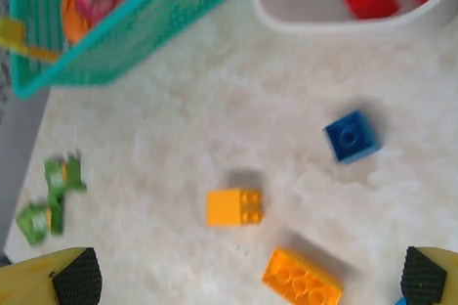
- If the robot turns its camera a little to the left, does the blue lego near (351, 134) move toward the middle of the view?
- No
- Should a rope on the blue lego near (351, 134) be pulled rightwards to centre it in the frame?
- No
